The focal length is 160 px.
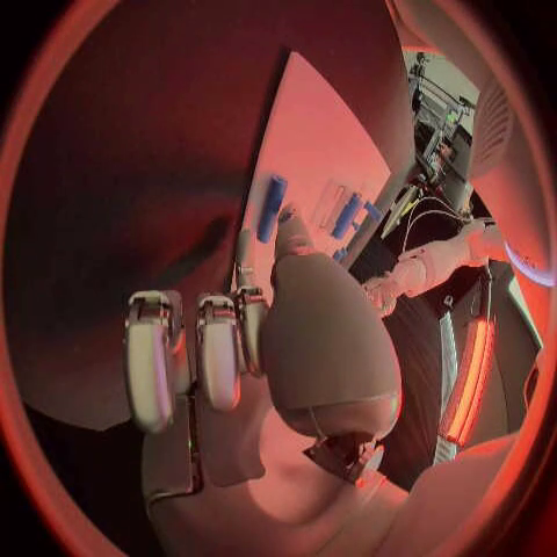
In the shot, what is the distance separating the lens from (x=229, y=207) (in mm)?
118

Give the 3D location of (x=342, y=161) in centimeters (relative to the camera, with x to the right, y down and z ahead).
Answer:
(8.3, -11.2, 16.1)

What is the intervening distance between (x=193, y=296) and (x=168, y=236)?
0.069m

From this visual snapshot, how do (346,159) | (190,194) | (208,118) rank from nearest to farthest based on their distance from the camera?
(208,118), (190,194), (346,159)

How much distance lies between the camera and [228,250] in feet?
0.484

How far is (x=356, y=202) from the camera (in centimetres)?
19.2

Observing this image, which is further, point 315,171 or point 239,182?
point 315,171

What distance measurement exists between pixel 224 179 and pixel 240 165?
1.4 centimetres

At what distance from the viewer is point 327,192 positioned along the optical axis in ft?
0.596

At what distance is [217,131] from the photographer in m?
0.074

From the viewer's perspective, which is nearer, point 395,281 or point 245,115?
point 245,115

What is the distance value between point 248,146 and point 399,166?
48.4 cm

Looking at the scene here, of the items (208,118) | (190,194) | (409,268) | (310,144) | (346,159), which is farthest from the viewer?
(409,268)

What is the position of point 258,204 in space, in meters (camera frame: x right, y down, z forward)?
(-0.015, -0.050, 0.130)

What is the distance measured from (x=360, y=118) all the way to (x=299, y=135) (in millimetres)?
95

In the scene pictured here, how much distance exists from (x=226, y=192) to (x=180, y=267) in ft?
0.212

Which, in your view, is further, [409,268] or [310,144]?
[409,268]

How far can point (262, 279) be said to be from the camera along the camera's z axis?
21.8 cm

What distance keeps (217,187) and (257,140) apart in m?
0.039

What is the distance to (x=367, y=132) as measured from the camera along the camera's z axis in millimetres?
151

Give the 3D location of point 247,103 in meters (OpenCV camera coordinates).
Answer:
(-0.017, -0.085, 0.073)

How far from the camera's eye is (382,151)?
20.6 cm

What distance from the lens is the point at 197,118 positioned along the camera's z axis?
0.205 ft
